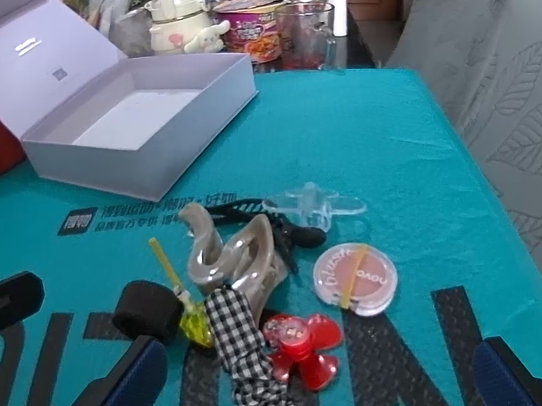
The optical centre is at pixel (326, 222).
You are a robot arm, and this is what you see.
> position of the red flower-shaped clip wrt camera, x right, y down, z forward, units inches?
(-0.4, 2.3, 7.6)
> Report x, y, z in inches for the round blush compact, relative to the camera, with axes x right, y down, z forward.
(0.9, 1.2, 9.3)
